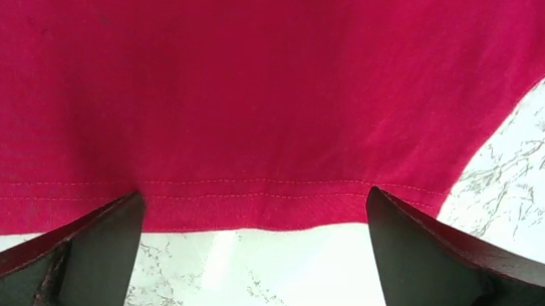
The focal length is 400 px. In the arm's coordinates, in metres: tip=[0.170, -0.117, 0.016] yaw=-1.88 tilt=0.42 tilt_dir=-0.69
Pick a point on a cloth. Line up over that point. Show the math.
Cloth: pixel (249, 68)
Going straight down, the gripper lands at: (248, 187)
Gap right in the picture ≈ 0.001 m
Gap up in the picture ≈ 0.050 m
Picture right, in the arm's axes = (cos(yaw), sin(yaw)) = (cos(-1.88), sin(-1.88)) = (-0.304, -0.953)
Picture up, in the arm's axes = (-sin(yaw), cos(yaw)) = (0.953, -0.304)
Move = gap right × picture right + gap up × picture up = 0.001 × (-0.304, -0.953) + 0.050 × (0.953, -0.304) = (0.047, -0.016) m
Goal = tip + move = (0.170, -0.117) + (0.047, -0.016) = (0.217, -0.133) m
Length of the move = √(0.047² + (-0.016)²) = 0.050 m
Lined up before the move (within 0.02 m)? 0.050 ≥ 0.02, so no
